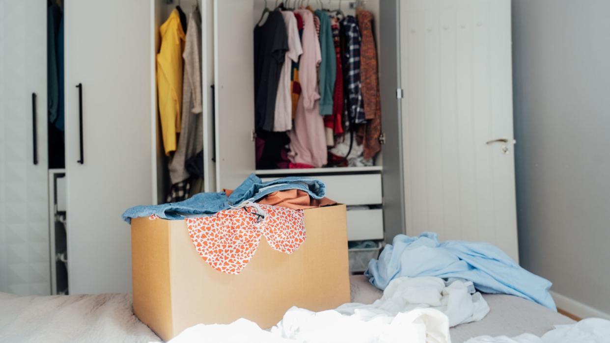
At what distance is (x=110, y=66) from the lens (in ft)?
6.92

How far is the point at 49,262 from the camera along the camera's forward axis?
226 cm

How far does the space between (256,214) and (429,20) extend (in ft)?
6.58

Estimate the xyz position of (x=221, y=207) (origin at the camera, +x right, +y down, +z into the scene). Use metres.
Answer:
(-0.21, 0.09, 1.06)

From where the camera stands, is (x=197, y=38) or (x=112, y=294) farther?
(x=197, y=38)

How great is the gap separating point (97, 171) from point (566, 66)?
2.48 metres

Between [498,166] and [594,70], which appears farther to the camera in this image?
[498,166]

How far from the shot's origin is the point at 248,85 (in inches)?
97.3

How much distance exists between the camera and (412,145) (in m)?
2.54

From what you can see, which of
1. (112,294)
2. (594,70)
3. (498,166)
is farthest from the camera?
(498,166)

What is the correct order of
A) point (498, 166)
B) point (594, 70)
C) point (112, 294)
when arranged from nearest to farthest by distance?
1. point (112, 294)
2. point (594, 70)
3. point (498, 166)

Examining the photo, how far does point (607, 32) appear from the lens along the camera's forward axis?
1951mm

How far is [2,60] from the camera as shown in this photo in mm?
2203

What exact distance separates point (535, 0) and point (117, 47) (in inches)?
92.8

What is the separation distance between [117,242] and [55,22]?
132 cm

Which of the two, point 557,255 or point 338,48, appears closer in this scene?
point 557,255

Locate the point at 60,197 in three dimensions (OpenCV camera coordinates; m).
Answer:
(-1.36, 0.14, 2.31)

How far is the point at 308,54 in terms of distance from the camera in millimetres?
2652

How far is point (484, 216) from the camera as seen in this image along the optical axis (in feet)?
8.17

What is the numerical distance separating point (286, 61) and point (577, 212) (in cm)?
183

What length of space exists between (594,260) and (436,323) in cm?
176

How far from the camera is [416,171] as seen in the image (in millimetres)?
2547

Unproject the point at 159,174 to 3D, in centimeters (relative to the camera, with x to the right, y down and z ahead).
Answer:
(-71, 2, 203)
